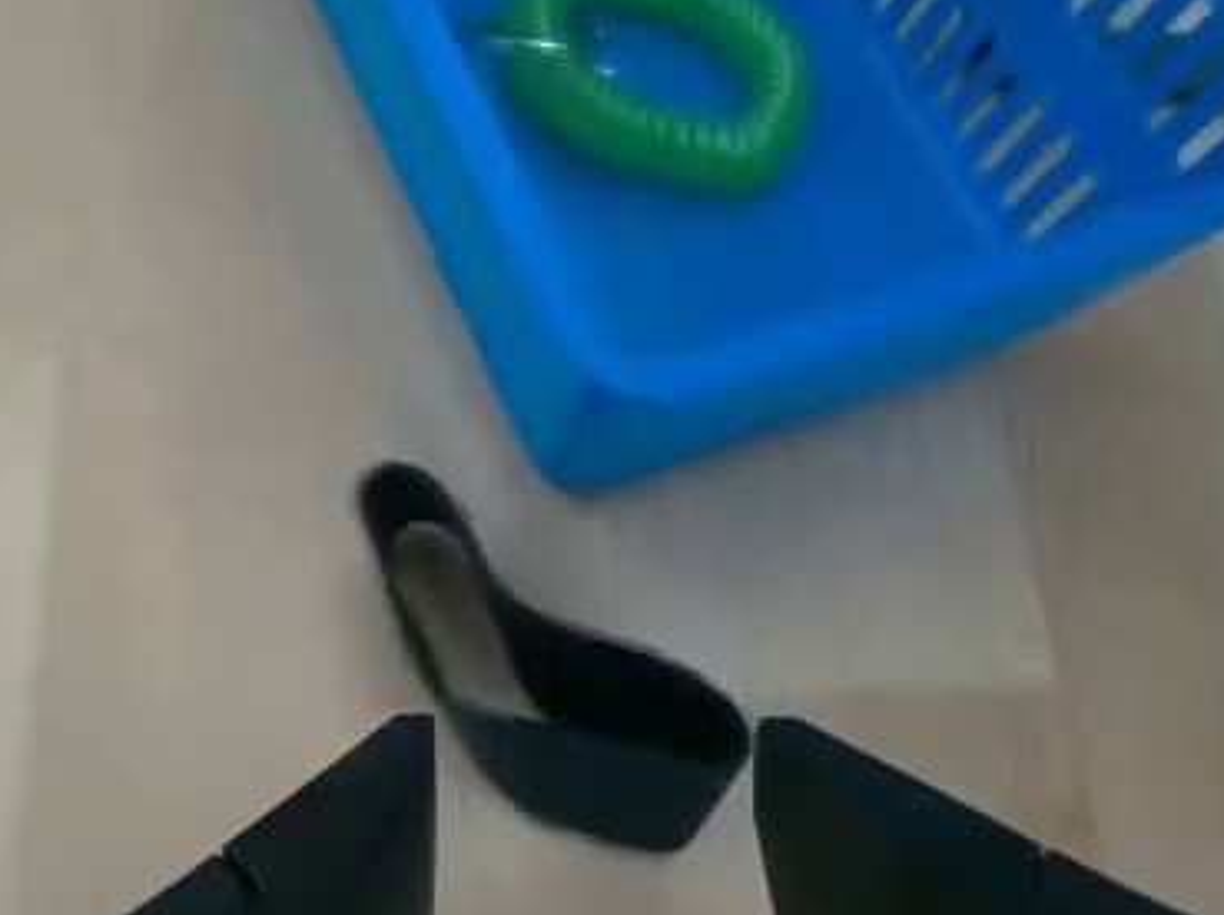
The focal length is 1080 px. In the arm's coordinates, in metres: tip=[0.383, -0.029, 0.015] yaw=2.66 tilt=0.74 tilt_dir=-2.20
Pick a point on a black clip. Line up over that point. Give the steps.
Black clip: pixel (548, 677)
Going straight down, the gripper lands at: (569, 801)
Gap right in the picture ≈ -0.002 m
Gap up in the picture ≈ 0.015 m
Picture right, in the arm's axes = (cos(yaw), sin(yaw)) = (cos(2.66), sin(2.66)) = (-0.886, 0.463)
Picture up, in the arm's axes = (-sin(yaw), cos(yaw)) = (-0.463, -0.886)
Move = gap right · picture right + gap up · picture up = -0.002 · (-0.886, 0.463) + 0.015 · (-0.463, -0.886) = (-0.005, -0.014) m
New position = tip + move = (0.383, -0.029) + (-0.005, -0.014) = (0.378, -0.043) m
Length of the move = √((-0.005)² + (-0.014)²) = 0.015 m
Lined up before moving (within 0.02 m)? 0.015 < 0.02, so yes
